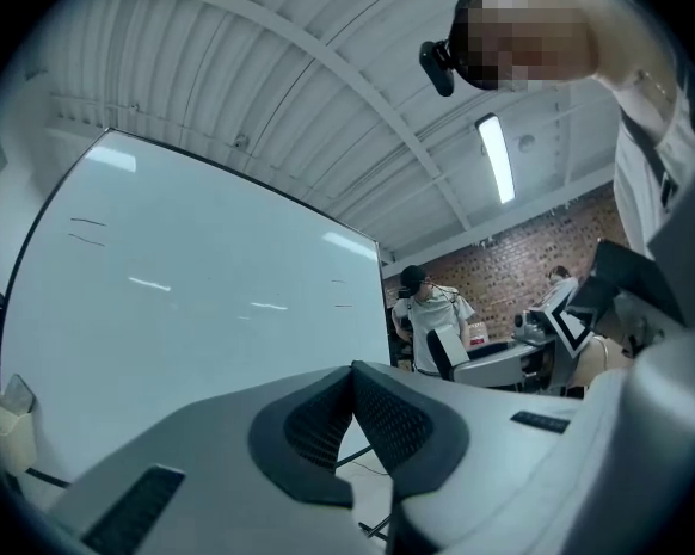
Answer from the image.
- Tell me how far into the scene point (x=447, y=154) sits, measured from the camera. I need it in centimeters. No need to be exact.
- 146 centimeters.
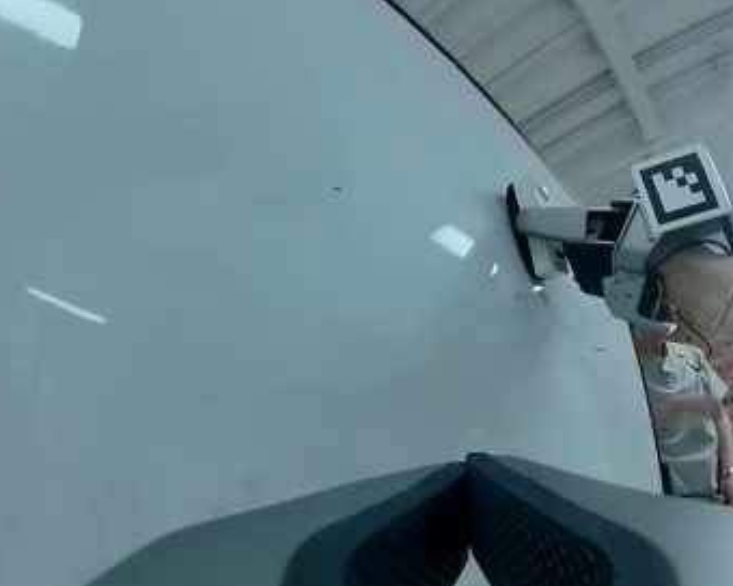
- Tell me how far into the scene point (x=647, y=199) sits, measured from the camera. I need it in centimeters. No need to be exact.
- 19 centimeters.
